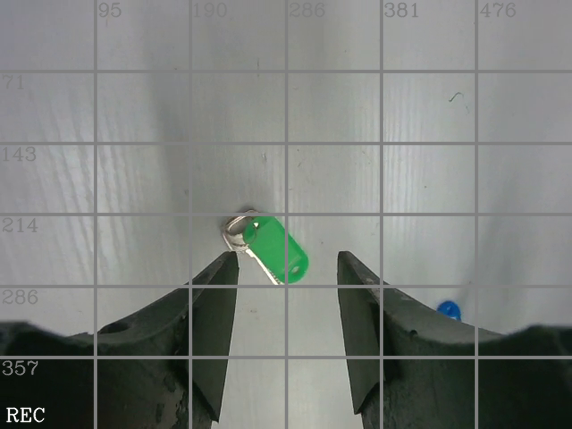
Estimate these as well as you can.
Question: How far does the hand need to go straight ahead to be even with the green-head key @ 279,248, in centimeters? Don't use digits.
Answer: three centimetres

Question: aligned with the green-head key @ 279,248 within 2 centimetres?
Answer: no

